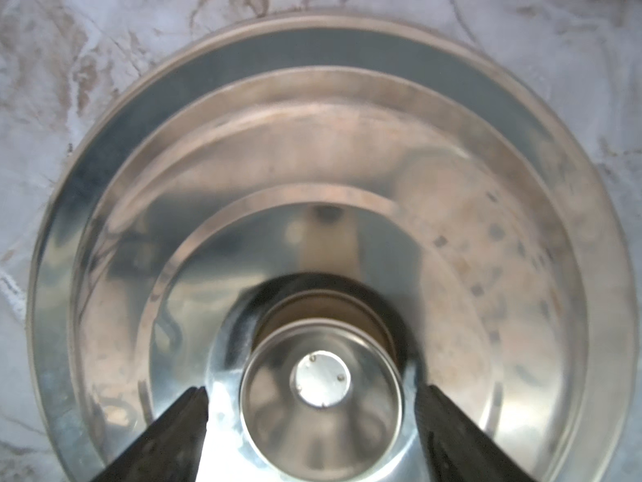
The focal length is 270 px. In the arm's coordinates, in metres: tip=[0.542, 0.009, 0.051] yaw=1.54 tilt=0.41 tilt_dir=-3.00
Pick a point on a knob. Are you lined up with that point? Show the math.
Knob: at (323, 404)
Spot straight below the gripper: (318, 383)
Gap right in the image ~ 0.002 m
Gap up in the image ~ -0.008 m
Image right, in the arm's axes = (cos(yaw), sin(yaw)) = (cos(1.54), sin(1.54)) = (0.031, 1.000)
Image up, in the arm's axes = (-sin(yaw), cos(yaw)) = (-1.000, 0.031)
Move = gap right * image right + gap up * image up = 0.002 * (0.031, 1.000) + (-0.008) * (-1.000, 0.031) = (0.008, 0.002) m
New position = tip + move = (0.542, 0.009) + (0.008, 0.002) = (0.550, 0.011) m
Length of the move = sqrt(0.008**2 + 0.002**2) = 0.008 m
Lined up (within 0.02 m)? 0.008 < 0.02, so yes
